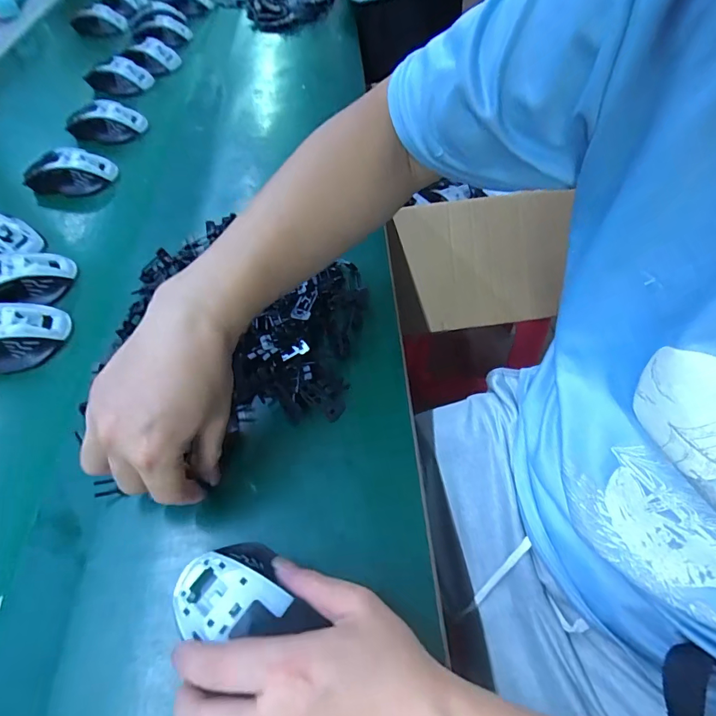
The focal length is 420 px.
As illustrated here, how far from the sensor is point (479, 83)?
24.5 cm

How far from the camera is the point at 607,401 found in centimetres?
30.9

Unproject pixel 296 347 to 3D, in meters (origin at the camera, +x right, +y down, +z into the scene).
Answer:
(-0.057, -0.009, 0.389)

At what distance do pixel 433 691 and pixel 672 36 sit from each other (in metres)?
0.330

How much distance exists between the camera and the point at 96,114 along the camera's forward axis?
0.657 m

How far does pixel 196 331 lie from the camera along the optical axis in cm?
26.1

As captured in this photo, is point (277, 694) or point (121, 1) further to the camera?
point (121, 1)

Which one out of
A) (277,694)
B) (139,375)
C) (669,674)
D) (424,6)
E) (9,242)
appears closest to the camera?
(277,694)

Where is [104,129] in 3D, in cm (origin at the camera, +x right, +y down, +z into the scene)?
(-39.8, -35.9, 65.5)

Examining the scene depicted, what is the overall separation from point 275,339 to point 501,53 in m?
0.270

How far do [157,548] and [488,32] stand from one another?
404 millimetres

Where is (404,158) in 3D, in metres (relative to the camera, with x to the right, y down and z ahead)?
(0.035, -0.152, 0.318)

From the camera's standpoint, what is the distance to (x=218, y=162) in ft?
1.961

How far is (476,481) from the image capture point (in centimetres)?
40.3

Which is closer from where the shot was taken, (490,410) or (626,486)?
(626,486)

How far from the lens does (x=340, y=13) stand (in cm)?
93.1

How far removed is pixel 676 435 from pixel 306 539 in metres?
0.246

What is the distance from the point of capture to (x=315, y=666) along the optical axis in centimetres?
21.7

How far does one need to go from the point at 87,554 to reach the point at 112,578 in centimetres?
2.8

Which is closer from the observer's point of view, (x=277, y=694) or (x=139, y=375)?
(x=277, y=694)

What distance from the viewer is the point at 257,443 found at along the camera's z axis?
0.358m

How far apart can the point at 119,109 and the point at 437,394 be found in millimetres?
790

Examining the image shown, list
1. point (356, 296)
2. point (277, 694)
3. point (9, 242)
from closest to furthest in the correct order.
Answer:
point (277, 694)
point (356, 296)
point (9, 242)
